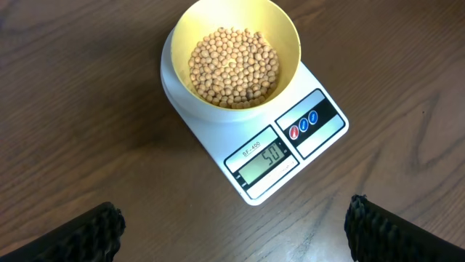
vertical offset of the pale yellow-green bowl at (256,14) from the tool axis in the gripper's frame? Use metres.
The gripper should go 0.073 m up.
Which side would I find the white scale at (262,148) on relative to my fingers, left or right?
From what I can see, right.
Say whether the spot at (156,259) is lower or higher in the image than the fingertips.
In the image, the spot at (156,259) appears lower than the fingertips.
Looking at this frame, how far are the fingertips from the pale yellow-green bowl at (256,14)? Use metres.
0.215 m.
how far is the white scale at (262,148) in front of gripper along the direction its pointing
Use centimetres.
Approximately 15.7 cm.
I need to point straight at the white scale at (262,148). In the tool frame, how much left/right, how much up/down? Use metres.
Move 0.031 m right and 0.060 m down.
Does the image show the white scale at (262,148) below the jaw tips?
No.
